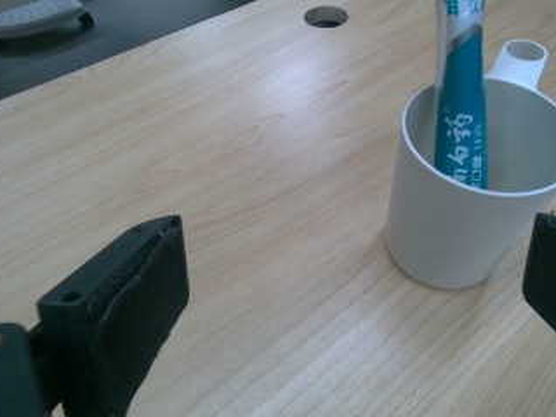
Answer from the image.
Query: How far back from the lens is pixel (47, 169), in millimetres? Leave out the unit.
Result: 312
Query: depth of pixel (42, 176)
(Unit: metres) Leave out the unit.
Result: 0.307
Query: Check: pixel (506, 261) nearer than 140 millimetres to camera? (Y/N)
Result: N
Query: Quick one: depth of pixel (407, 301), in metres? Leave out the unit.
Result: 0.213
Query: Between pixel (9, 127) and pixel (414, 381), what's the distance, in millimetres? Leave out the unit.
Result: 375
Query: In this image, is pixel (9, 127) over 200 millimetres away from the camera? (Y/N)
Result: Y
